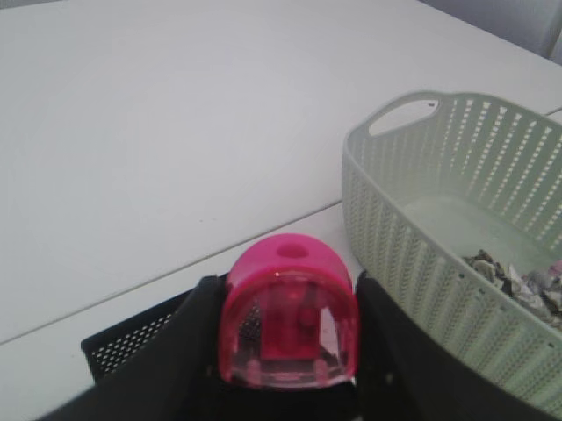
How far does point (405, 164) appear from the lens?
1.106ft

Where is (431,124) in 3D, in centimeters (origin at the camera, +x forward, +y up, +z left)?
(32.8, 5.5, -11.3)

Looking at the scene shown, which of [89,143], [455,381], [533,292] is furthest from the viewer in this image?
[89,143]

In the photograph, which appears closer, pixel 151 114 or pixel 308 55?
pixel 151 114

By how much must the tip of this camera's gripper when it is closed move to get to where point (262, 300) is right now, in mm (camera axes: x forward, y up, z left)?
(-17, 7, 7)

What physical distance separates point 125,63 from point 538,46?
0.570m

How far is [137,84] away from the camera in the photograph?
0.499 metres

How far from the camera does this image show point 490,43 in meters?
0.616

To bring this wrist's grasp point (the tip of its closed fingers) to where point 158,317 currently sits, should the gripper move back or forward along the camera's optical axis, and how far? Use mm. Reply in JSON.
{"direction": "forward", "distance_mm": 40}

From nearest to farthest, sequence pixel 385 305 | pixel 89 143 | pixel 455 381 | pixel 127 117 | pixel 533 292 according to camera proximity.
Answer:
pixel 455 381 → pixel 385 305 → pixel 533 292 → pixel 89 143 → pixel 127 117

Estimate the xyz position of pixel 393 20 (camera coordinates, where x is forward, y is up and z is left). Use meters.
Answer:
(0.668, 0.270, -0.171)

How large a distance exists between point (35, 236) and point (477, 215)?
0.345m

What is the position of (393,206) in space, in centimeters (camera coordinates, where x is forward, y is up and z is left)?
(23.1, -0.6, -6.0)

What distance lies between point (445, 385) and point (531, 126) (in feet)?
0.966

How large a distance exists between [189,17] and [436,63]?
1.189ft

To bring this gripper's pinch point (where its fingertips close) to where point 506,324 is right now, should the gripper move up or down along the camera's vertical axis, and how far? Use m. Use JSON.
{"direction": "down", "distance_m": 0.026}

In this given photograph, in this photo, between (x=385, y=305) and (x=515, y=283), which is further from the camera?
(x=515, y=283)

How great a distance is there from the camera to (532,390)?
0.205 meters

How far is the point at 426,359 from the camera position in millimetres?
79

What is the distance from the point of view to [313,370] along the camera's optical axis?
0.108 metres

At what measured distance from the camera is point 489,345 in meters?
0.213

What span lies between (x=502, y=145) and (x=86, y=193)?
0.334 meters

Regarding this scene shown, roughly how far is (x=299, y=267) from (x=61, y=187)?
328mm

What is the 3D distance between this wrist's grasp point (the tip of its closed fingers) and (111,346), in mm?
71

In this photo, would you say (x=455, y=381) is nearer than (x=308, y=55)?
Yes

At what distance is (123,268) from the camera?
1.007 feet

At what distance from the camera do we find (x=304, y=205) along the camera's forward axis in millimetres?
362
